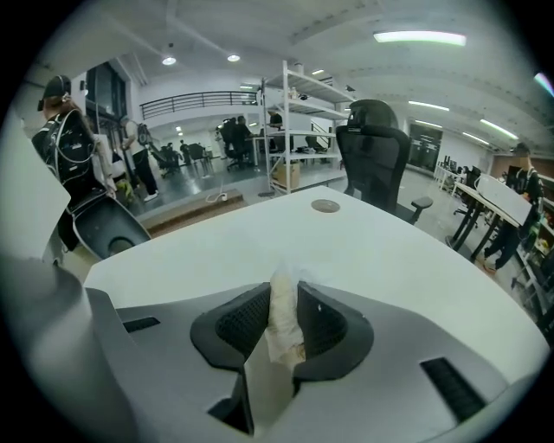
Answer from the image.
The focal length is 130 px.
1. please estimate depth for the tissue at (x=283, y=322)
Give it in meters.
0.095
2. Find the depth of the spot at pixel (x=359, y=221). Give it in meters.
0.208
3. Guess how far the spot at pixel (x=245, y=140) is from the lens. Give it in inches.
111.5
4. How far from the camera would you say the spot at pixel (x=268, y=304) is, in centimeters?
9.8
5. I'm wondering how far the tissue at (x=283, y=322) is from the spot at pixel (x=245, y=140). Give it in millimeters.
3523
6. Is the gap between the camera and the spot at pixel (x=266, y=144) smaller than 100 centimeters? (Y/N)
N
